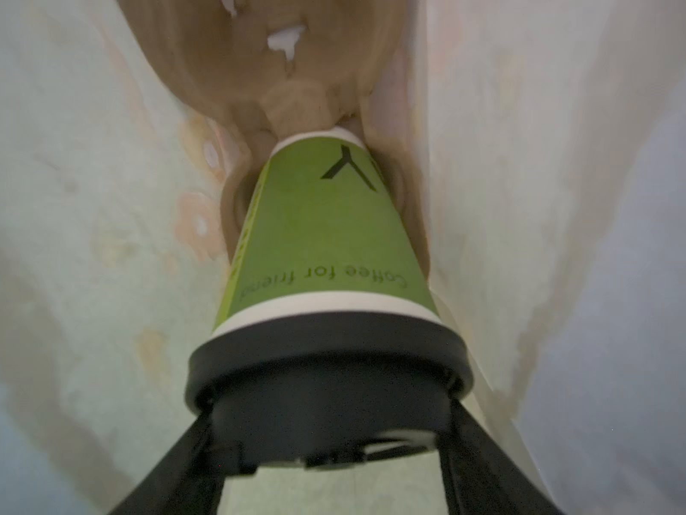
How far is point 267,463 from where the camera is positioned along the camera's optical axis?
0.208ft

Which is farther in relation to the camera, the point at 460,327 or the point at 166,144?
the point at 460,327

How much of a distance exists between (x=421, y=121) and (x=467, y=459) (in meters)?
0.16

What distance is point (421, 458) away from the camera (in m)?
0.35

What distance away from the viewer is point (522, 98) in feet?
0.55

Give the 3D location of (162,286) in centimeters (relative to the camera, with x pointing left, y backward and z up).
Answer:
(13.6, -21.3, -2.0)

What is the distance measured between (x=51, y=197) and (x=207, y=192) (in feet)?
0.33

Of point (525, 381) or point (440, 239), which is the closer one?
point (440, 239)

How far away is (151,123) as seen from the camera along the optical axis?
16.0 centimetres

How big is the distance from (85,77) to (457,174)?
220 mm

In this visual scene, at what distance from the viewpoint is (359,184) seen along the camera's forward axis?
113 millimetres

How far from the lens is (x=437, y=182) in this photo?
0.19m

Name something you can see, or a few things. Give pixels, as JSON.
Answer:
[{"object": "takeout coffee", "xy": [325, 232]}]

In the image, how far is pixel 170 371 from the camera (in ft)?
0.84

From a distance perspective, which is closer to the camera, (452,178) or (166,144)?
(166,144)

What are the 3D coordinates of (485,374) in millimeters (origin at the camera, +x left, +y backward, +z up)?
(-133, -279, -102)

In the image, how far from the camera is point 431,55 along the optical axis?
0.15 m

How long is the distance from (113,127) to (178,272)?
0.311 feet
